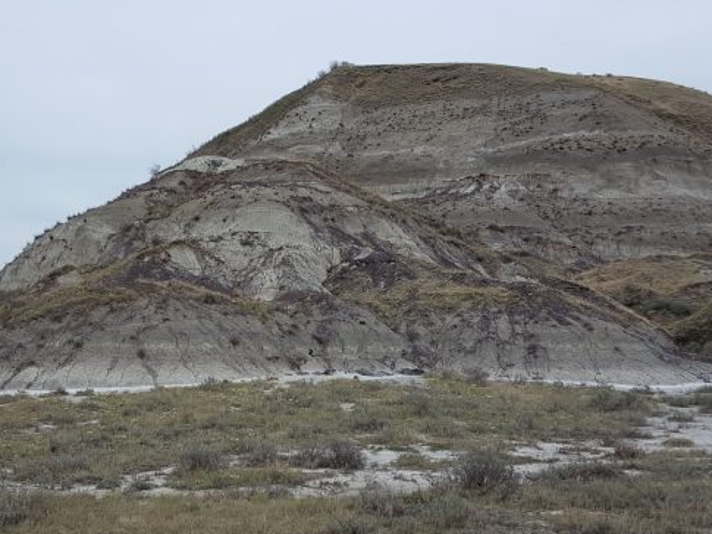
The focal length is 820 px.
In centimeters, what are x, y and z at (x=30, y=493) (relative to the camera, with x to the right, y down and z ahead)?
(-508, 355, 1233)

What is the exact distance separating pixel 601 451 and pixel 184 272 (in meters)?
26.1

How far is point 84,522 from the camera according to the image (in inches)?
427

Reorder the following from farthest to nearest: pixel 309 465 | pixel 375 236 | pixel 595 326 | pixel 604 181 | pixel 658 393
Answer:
1. pixel 604 181
2. pixel 375 236
3. pixel 595 326
4. pixel 658 393
5. pixel 309 465

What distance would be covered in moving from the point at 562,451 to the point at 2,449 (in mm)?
11981

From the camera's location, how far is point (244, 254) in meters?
43.1

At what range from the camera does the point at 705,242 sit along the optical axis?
220ft

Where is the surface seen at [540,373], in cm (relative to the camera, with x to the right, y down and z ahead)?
(749, 437, 3491)

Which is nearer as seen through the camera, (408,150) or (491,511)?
(491,511)

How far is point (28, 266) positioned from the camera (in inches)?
2067

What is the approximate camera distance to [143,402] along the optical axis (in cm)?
2443

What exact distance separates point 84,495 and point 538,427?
1251 cm

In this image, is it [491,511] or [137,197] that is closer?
[491,511]

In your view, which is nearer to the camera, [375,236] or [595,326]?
[595,326]

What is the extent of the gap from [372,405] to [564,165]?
54.3 m

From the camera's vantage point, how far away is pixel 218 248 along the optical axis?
144ft

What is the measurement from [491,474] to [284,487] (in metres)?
3.34

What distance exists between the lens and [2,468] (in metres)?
14.9

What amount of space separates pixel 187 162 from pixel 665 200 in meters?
38.9

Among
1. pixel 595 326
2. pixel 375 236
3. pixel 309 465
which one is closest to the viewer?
pixel 309 465

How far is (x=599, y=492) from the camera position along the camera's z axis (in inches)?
510

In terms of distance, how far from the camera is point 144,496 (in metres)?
12.8

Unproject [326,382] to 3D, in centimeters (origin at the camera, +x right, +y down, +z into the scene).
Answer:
(-112, 427, 3051)
